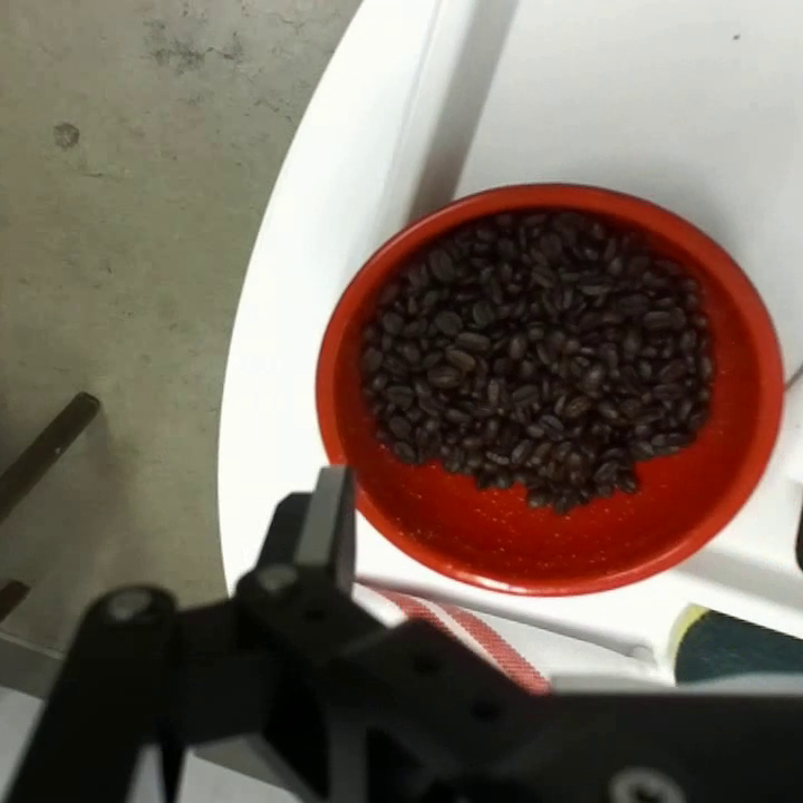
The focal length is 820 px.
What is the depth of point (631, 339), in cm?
29.9
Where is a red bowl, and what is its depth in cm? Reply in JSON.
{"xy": [537, 545], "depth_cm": 33.5}
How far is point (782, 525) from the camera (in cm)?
35.0
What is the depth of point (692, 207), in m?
0.303
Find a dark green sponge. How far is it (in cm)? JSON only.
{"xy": [754, 648], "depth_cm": 37.0}
